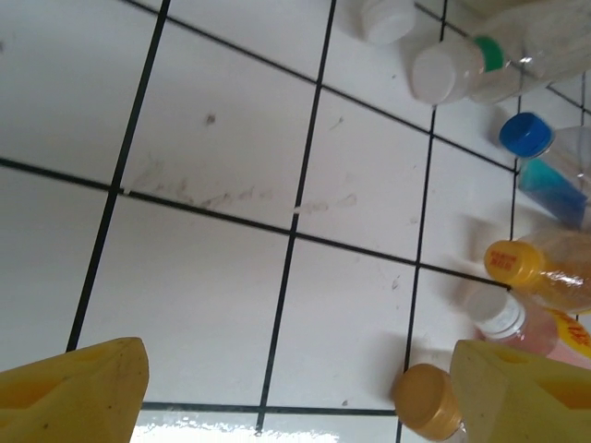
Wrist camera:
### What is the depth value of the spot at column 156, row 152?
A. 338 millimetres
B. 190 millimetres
B

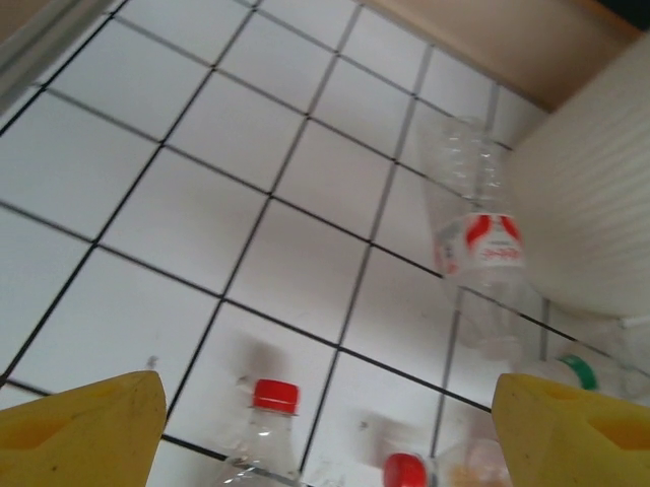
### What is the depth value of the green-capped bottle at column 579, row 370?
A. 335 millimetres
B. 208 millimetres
A

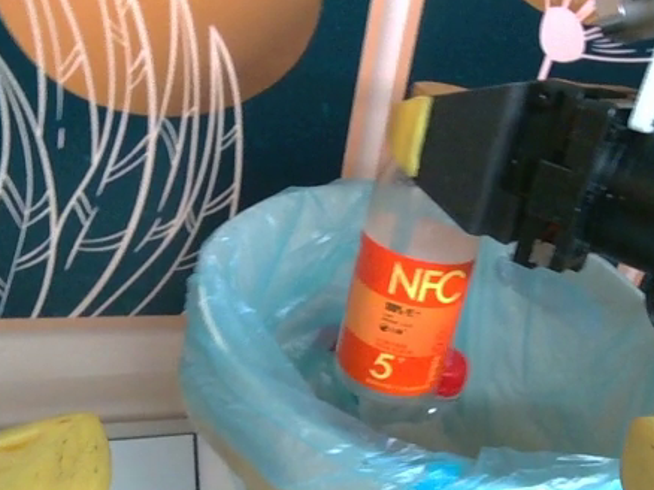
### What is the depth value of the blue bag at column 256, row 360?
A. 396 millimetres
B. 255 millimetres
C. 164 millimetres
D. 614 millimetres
B

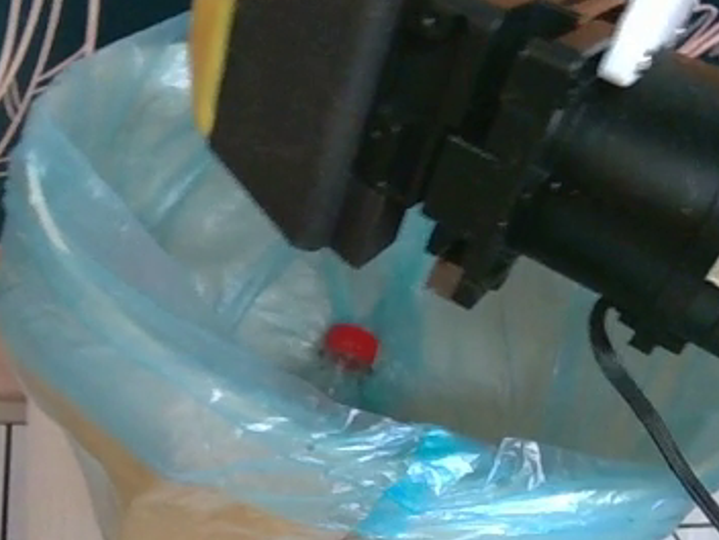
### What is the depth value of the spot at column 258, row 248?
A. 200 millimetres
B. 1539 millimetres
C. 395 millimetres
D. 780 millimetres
C

